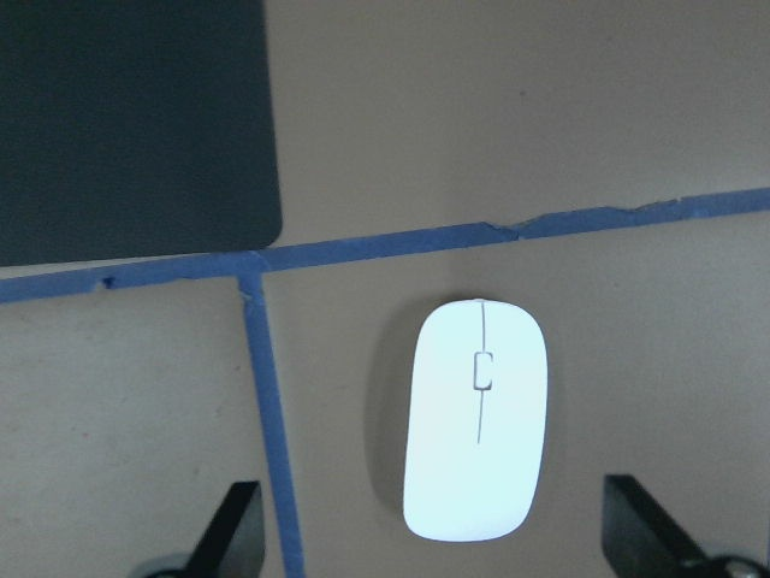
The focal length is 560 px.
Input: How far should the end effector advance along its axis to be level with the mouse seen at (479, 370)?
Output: Around 6.7 centimetres
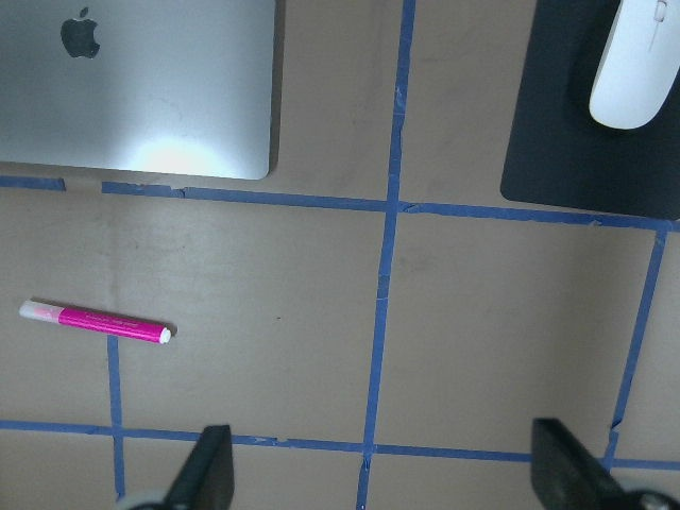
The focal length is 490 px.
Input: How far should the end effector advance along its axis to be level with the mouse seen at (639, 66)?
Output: Around 24.0 centimetres
